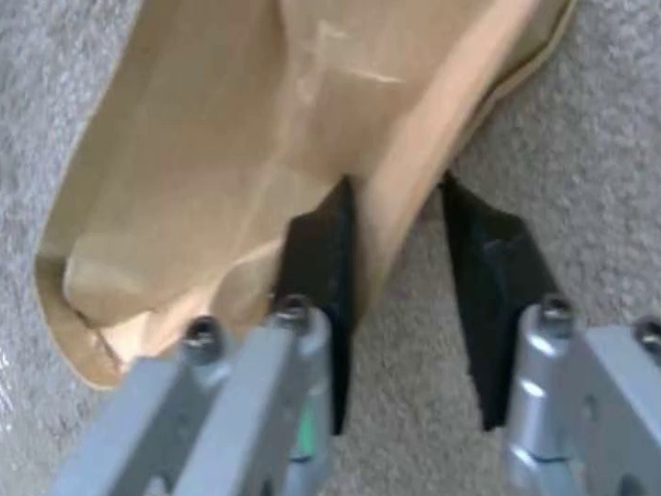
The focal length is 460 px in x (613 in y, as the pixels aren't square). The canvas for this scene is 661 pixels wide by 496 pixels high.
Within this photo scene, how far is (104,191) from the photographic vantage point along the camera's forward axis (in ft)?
0.538

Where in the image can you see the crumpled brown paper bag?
(288, 85)

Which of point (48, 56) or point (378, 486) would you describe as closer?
point (378, 486)

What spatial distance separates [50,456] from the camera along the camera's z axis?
0.220 m

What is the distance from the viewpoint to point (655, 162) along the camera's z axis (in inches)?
4.69

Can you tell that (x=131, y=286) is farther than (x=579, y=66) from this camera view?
Yes

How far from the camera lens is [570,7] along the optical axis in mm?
123

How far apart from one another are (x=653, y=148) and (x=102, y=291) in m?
0.178

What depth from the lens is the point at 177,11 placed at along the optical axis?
151 mm

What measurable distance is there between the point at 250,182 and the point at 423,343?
7.2cm

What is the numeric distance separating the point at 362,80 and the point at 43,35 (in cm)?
16.2

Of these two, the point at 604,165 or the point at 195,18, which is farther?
the point at 195,18

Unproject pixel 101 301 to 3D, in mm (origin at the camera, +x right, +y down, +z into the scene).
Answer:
(-79, 14, 164)

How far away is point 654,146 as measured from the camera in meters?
0.119

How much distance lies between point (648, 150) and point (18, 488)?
282 millimetres

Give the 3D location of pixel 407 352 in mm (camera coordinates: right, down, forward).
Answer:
(26, 26, 151)

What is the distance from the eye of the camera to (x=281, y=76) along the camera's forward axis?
0.505ft

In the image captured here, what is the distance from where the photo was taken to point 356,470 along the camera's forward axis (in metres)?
0.162
